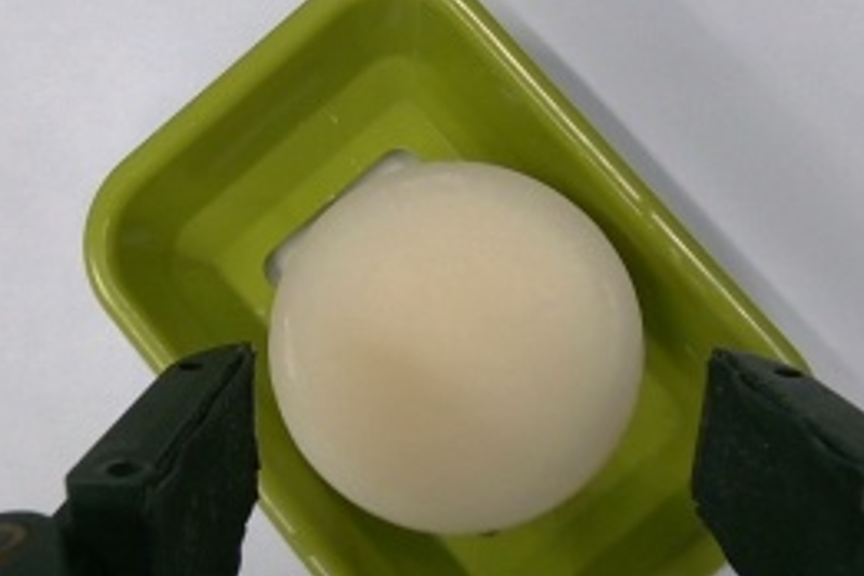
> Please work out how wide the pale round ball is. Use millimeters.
62 millimetres
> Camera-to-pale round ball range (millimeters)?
114 millimetres
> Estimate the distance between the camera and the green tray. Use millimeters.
148 millimetres
